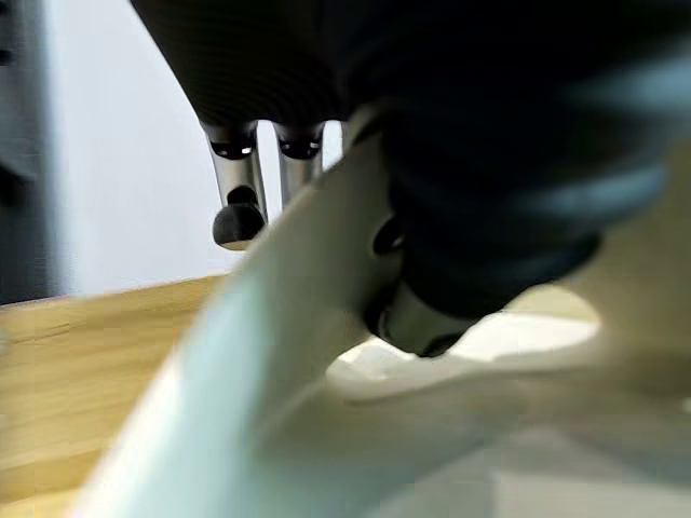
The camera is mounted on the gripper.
Need depth of the point at x=588, y=467 from the camera. Answer in mm. Leave out the unit.
119
Depth to the point at x=358, y=422, please. Answer in mm. Leave out the unit.
112
Which of the point at x=634, y=119 and the point at x=242, y=345 is at the front, depth-wise?
point at x=634, y=119
Nearer to camera: the point at x=248, y=430, or the point at x=92, y=490?
point at x=92, y=490
depth of the point at x=207, y=493
Answer in mm. Leave out the unit.
80
